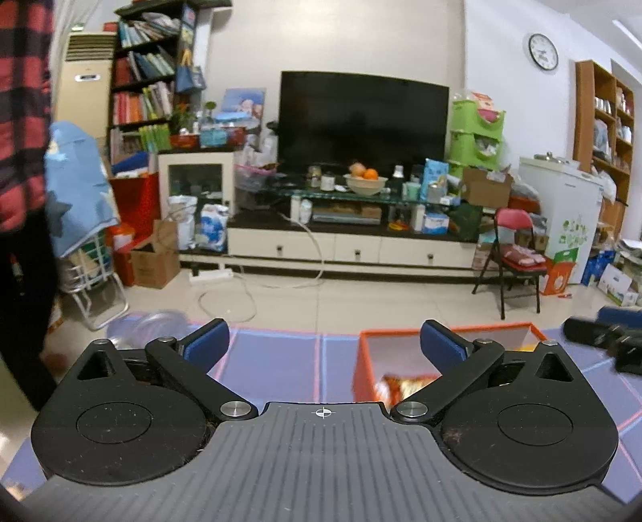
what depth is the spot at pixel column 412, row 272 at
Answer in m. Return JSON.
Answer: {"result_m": 1.615}
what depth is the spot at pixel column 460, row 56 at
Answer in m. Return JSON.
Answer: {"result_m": 1.770}
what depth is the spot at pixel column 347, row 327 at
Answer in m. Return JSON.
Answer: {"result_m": 1.247}
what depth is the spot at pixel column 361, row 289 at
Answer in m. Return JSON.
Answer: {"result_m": 1.560}
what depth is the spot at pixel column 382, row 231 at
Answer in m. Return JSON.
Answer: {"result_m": 1.584}
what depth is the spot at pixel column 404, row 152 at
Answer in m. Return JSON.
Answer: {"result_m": 1.686}
